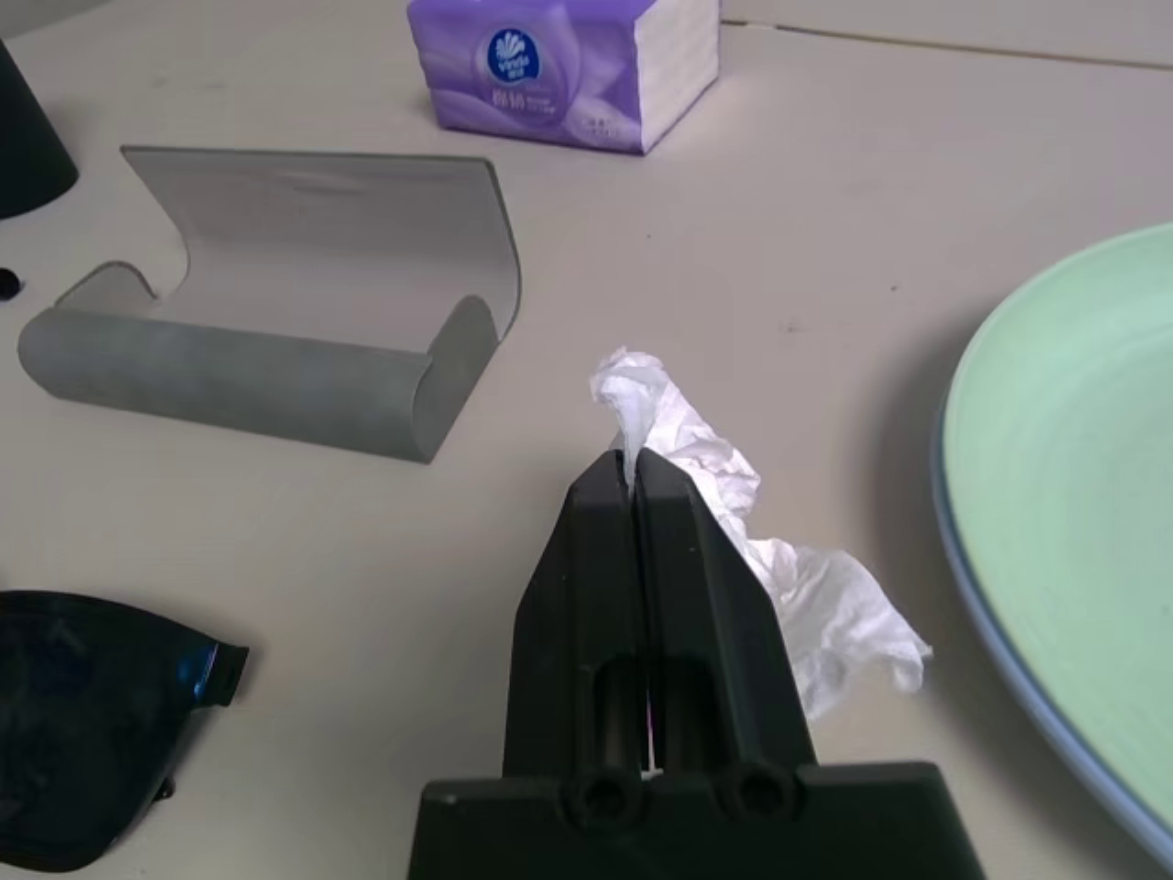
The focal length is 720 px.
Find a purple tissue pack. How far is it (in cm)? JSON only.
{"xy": [600, 74], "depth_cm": 30.6}
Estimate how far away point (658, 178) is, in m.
0.32
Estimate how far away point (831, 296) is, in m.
0.25
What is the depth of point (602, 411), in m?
0.22
